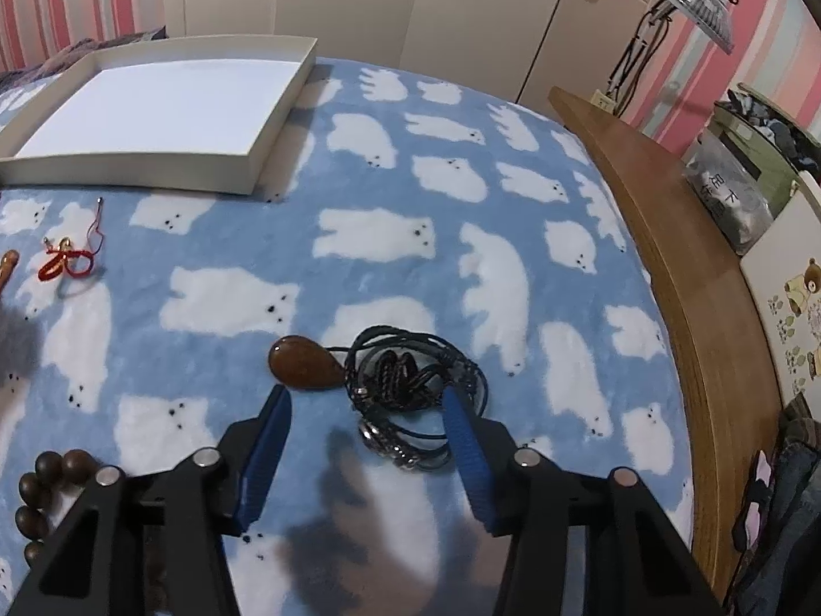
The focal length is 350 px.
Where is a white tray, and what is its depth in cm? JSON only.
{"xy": [187, 114], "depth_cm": 26.0}
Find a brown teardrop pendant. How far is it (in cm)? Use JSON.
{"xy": [299, 362], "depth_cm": 15.9}
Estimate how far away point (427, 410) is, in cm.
16.4
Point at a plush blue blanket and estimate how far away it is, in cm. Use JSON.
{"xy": [409, 202], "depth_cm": 23.5}
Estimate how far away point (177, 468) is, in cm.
6.7
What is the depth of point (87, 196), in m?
0.199
